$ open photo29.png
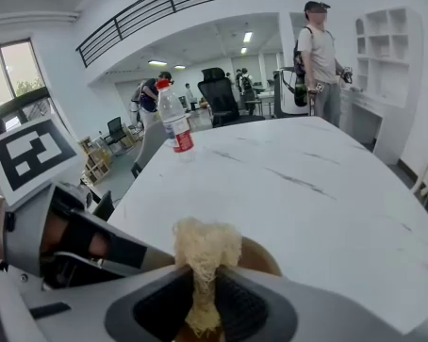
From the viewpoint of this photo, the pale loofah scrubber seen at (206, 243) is 0.10 m away.
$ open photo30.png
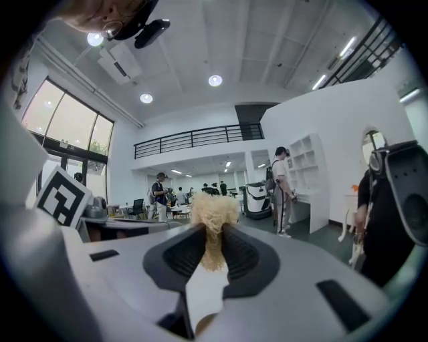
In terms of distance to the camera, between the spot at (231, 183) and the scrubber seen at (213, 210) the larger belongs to the spot at (231, 183).
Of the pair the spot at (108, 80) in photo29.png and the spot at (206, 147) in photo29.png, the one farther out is the spot at (108, 80) in photo29.png.
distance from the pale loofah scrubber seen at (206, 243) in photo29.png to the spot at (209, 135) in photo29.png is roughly 0.51 m
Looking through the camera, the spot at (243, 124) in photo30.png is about 4.02 m away.
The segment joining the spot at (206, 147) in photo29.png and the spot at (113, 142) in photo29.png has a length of 3.83 m.
